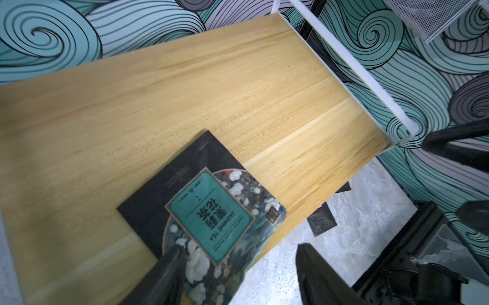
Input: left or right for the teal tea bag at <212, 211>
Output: Left.
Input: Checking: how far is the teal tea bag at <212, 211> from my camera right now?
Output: 4.7 inches.
